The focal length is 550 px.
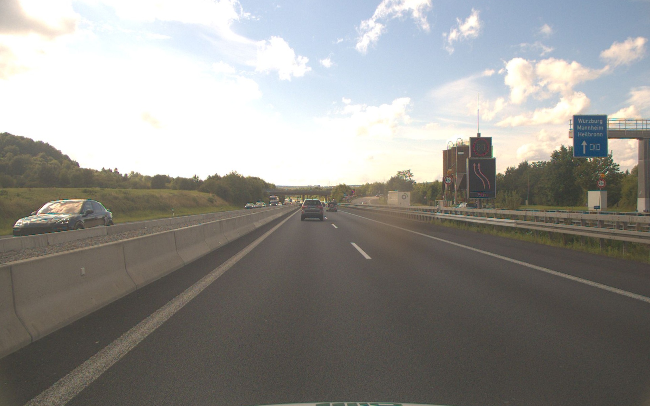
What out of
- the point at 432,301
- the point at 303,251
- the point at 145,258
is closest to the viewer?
the point at 432,301

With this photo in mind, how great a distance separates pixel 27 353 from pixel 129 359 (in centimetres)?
112

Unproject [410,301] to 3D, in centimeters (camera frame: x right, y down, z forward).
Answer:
(125, 151, 853)

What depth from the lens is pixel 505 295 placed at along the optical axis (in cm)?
921

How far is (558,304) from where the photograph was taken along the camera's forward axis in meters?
8.31

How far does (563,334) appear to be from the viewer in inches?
254

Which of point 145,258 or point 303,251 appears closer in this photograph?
point 145,258

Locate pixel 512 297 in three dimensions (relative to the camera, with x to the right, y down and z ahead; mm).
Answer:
(2956, 1522, 8881)

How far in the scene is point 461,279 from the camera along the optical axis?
10.9 m

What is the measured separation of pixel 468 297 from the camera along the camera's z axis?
29.2 ft

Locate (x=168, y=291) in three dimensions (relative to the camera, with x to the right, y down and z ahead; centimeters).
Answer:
(-276, 149, 928)

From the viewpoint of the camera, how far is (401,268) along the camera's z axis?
12814 mm

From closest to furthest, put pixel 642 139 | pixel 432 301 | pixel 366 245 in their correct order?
pixel 432 301 < pixel 366 245 < pixel 642 139

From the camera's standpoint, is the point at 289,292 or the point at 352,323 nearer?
the point at 352,323

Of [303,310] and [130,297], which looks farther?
[130,297]

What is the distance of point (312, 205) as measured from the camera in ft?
140

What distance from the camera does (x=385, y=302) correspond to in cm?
841

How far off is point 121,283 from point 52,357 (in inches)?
132

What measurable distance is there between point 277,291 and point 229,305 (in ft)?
4.24

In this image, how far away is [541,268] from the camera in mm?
12774

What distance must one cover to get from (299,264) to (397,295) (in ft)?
16.0

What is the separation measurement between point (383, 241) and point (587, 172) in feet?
212

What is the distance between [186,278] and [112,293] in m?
2.64
